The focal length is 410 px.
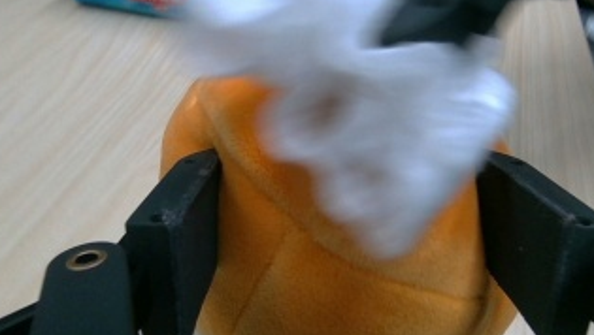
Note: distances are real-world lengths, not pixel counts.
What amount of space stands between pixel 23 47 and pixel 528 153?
1.205ft

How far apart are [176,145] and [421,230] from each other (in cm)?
6.2

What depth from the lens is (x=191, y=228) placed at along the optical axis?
7.4 centimetres

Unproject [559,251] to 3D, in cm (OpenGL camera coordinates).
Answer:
(4.3, -1.4, -6.6)

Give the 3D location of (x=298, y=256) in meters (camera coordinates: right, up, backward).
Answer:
(0.000, -0.017, -0.081)

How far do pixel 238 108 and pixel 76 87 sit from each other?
244 millimetres

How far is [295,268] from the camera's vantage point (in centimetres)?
8.0

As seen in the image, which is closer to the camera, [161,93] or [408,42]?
[408,42]

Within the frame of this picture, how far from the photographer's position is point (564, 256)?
65 mm

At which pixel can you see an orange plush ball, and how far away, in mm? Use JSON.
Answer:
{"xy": [327, 298], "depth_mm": 78}

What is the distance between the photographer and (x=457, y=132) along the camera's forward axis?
0.252ft

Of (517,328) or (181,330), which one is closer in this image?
(181,330)

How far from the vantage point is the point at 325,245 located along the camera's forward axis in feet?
0.260

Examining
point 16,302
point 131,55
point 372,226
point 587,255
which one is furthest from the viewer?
point 131,55

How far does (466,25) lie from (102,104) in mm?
255

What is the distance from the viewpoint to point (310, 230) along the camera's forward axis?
8.0cm

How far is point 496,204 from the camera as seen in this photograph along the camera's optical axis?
3.29 inches

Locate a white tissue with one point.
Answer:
[364,128]

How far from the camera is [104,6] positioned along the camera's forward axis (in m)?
0.349
